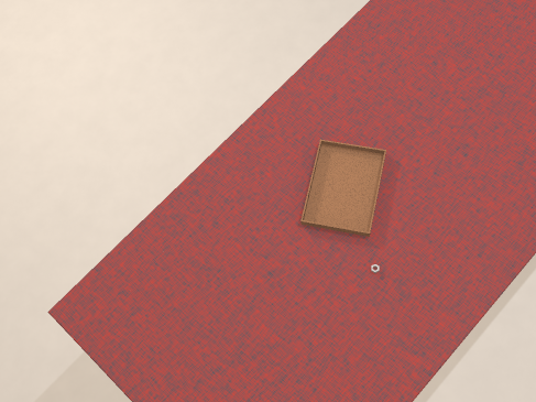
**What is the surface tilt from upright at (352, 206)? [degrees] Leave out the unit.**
90

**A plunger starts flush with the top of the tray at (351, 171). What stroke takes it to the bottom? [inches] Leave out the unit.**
0.5

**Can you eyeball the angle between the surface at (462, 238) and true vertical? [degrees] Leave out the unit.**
90

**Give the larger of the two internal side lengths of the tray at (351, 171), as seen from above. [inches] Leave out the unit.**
6.3

